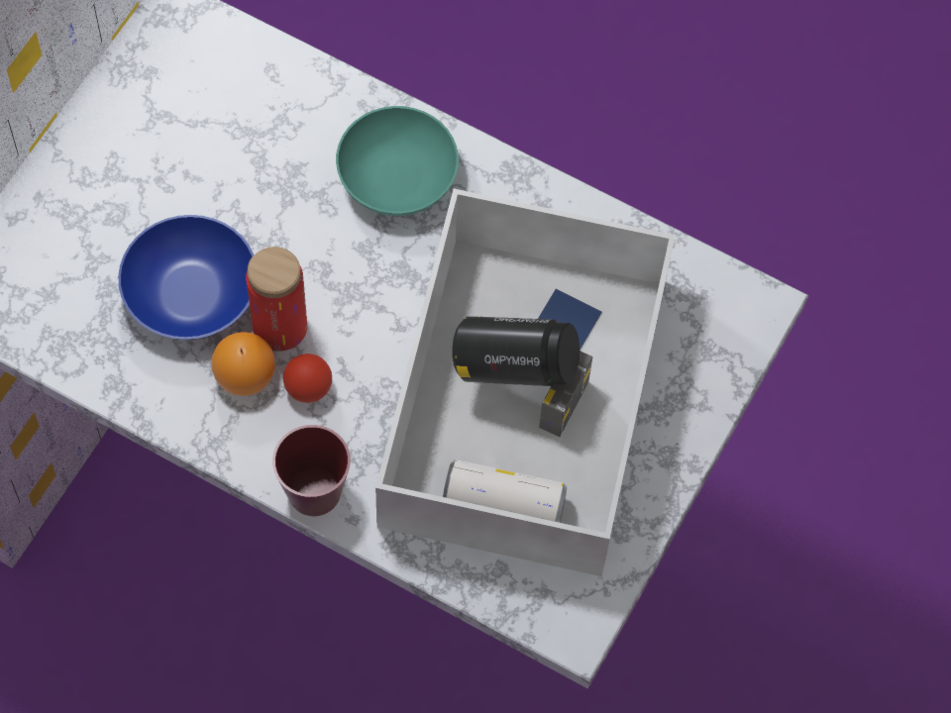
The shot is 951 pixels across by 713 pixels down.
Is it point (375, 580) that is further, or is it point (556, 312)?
point (375, 580)

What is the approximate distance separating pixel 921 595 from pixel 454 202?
47.68 inches

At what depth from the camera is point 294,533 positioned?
371.9 centimetres

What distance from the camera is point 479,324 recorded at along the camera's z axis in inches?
110.35

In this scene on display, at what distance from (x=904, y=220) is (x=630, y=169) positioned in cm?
44.4

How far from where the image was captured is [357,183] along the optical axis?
9.802 feet

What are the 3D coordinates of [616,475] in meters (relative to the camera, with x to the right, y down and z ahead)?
(0.161, 0.136, 2.848)

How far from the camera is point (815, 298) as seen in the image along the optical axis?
3904mm

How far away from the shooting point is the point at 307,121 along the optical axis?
3036 mm

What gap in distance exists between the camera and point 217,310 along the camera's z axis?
9.585 feet

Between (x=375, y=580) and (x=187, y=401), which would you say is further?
(x=375, y=580)

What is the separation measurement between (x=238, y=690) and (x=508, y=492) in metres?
0.977

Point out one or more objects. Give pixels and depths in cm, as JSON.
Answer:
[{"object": "cup", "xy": [312, 467], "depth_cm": 284.1}, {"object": "can", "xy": [505, 490], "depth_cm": 278.0}]

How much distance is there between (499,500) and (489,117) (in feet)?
4.464

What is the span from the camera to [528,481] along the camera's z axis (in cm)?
278.8

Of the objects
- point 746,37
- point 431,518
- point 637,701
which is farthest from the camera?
point 746,37

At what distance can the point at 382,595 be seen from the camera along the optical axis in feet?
12.078

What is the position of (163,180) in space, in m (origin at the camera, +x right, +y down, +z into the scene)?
(-0.375, -0.211, 2.997)
